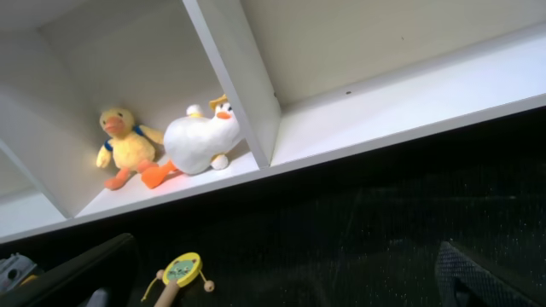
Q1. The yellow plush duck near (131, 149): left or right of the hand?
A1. Left

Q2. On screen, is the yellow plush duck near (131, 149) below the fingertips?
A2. No

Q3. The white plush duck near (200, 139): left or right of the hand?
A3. Left

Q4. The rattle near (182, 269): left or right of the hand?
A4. Left

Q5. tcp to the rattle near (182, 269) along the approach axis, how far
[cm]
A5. 15.9 centimeters

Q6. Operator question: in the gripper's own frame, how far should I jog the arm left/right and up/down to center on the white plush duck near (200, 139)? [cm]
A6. 9.2 centimeters left and 7.1 centimeters down

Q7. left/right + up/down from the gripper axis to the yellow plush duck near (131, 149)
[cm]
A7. 23.0 centimeters left and 12.9 centimeters down

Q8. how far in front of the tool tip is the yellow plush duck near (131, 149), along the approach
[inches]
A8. 12.6 inches

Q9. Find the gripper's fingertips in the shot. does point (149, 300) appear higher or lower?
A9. Lower

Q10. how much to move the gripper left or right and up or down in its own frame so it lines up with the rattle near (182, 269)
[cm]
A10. 11.2 centimeters left and 21.1 centimeters down

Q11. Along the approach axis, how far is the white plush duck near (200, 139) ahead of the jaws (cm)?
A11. 23.7 centimeters

